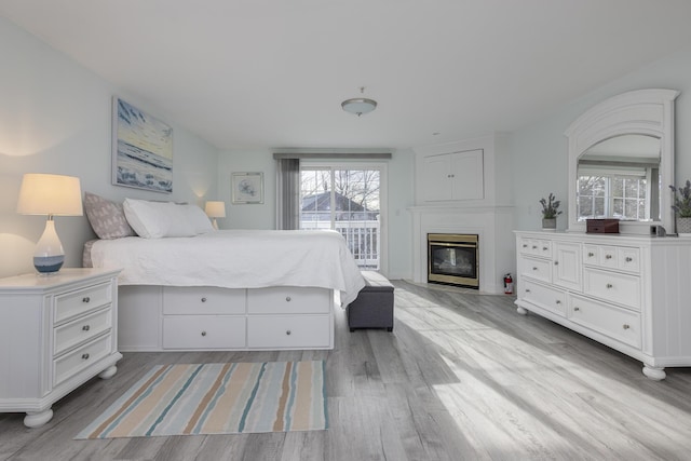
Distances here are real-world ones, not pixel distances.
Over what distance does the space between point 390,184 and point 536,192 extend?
2209 millimetres

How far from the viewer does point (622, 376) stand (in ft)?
6.75

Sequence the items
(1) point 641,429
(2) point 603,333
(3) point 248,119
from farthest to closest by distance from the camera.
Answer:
1. (3) point 248,119
2. (2) point 603,333
3. (1) point 641,429

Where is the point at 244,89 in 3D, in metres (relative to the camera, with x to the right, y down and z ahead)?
(-0.95, -1.33, 3.01)

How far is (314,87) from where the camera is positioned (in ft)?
9.78

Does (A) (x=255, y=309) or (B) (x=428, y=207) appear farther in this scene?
(B) (x=428, y=207)

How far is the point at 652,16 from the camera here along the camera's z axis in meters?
1.99

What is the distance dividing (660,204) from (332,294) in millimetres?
2693

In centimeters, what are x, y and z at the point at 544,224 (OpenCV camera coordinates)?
(213, -7, 344)

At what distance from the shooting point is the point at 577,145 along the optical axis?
335 cm

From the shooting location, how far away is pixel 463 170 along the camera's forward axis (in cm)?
491

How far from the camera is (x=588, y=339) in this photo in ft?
8.86

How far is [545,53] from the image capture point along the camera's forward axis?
240 cm

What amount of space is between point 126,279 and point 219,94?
191 cm

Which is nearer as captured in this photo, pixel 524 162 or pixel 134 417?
pixel 134 417

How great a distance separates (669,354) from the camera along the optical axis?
2.04 m

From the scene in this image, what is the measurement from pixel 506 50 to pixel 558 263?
6.11ft

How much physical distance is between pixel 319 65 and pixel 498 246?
3492 mm

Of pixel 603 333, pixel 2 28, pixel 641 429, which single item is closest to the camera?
pixel 641 429

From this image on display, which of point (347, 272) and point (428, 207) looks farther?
point (428, 207)

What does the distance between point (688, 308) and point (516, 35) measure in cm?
210

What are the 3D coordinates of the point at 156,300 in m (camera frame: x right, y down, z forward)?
(-1.44, 0.53, 2.44)

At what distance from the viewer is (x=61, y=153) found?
2.34 metres
